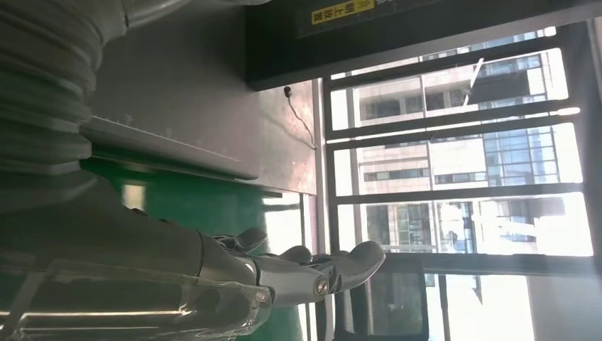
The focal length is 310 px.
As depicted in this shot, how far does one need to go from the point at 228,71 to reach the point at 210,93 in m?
0.061

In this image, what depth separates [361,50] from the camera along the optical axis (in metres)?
0.433

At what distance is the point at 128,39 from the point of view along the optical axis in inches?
11.50

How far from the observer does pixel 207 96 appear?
1.301 ft

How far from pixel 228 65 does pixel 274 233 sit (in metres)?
0.382

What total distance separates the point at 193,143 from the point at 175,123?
0.033 meters

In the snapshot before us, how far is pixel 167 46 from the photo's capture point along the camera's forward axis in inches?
13.32

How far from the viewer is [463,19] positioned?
37.9 cm

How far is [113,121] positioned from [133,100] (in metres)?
0.031

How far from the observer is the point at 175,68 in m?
0.347

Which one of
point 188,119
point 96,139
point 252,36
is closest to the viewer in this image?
point 96,139

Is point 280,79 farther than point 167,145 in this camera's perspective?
Yes

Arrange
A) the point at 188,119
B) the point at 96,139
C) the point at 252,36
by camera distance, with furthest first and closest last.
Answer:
the point at 252,36 → the point at 188,119 → the point at 96,139

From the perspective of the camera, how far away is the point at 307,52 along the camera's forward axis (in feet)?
1.507

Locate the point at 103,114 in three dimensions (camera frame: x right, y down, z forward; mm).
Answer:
(-173, -53, 266)

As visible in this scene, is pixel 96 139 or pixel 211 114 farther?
pixel 211 114

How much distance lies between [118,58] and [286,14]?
0.284m

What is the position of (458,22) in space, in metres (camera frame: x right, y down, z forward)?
(0.200, -0.191, 0.380)

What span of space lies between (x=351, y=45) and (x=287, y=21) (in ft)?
0.376

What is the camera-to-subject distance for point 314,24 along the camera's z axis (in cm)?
45.8

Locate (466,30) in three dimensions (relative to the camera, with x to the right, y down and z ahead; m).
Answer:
(0.206, -0.179, 0.376)

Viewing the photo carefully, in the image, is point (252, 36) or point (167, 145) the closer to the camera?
point (167, 145)

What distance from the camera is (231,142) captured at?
0.439m
